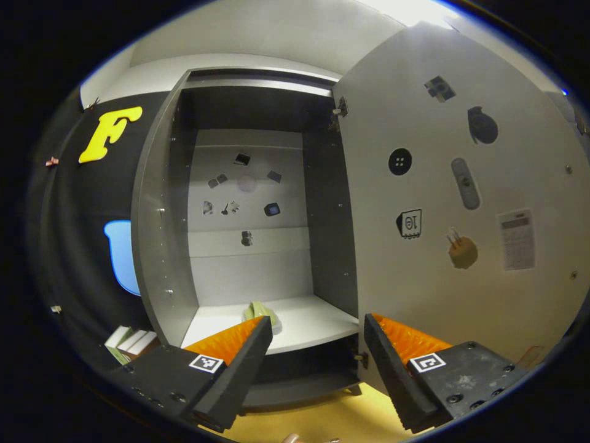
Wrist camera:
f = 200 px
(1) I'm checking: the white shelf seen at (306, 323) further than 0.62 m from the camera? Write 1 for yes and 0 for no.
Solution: 0
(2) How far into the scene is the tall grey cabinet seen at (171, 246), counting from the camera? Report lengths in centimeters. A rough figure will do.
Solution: approx. 35 cm
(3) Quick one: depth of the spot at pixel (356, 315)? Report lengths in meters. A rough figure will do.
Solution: approx. 0.37 m
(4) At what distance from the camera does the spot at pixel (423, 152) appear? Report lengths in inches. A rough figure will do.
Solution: approx. 7 in
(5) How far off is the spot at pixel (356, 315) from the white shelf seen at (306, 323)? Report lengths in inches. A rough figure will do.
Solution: approx. 4 in
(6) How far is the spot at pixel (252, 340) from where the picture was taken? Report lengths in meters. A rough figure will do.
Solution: approx. 0.10 m
